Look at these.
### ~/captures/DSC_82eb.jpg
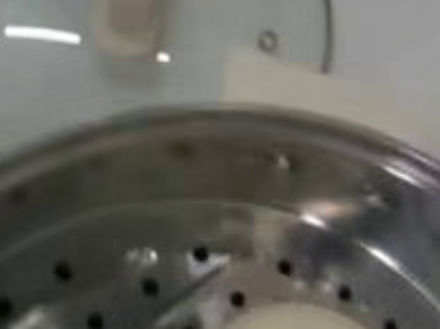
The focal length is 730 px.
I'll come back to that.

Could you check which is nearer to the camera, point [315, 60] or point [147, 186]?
Point [147, 186]
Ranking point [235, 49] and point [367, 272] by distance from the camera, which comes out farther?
Point [235, 49]
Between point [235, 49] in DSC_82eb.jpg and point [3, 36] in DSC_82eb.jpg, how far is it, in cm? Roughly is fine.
Roughly 15 centimeters
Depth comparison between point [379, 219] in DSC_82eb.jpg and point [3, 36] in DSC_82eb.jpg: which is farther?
Point [3, 36] in DSC_82eb.jpg
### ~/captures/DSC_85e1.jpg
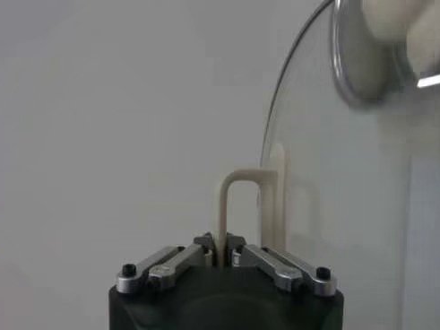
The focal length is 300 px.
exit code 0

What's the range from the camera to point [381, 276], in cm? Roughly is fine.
Roughly 54 centimeters
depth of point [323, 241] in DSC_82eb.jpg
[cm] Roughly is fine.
Roughly 30 centimeters
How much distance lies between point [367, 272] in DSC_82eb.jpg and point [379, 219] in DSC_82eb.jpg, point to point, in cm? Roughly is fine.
Roughly 3 centimeters
